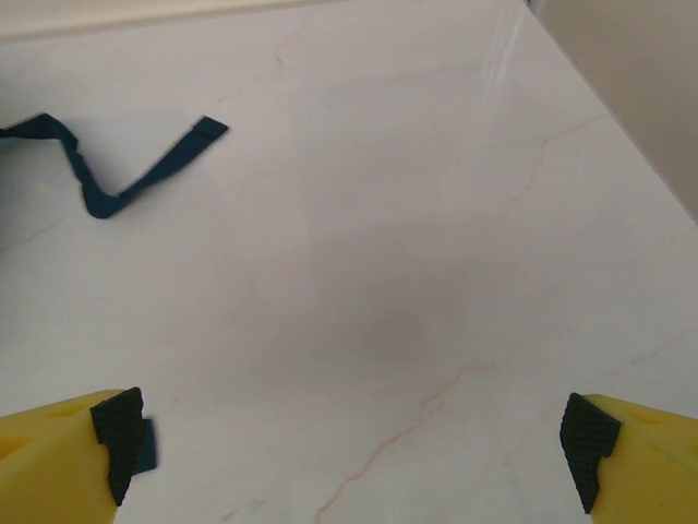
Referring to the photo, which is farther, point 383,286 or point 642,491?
point 383,286

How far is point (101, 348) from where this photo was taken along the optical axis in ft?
0.768

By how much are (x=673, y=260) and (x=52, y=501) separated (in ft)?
1.050

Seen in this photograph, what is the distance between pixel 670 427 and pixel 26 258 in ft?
1.050

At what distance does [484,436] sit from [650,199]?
0.204 meters

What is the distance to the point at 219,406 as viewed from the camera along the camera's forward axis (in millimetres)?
219

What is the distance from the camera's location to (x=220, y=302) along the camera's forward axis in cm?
24.8

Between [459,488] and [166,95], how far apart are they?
13.42 inches

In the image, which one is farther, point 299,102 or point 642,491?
point 299,102

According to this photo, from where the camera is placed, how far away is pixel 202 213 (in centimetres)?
28.1

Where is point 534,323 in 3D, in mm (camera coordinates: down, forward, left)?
(35, 242, -107)

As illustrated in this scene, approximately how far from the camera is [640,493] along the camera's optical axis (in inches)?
2.79

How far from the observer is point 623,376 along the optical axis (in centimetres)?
22.7

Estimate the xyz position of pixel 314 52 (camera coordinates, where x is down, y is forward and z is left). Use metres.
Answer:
(-0.181, 0.368, 0.028)

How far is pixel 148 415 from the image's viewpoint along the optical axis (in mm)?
216

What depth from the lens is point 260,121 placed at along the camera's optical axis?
0.325 metres

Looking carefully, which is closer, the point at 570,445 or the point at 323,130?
the point at 570,445

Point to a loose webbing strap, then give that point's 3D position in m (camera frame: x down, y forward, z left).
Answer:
(132,190), at (-0.048, 0.285, 0.143)
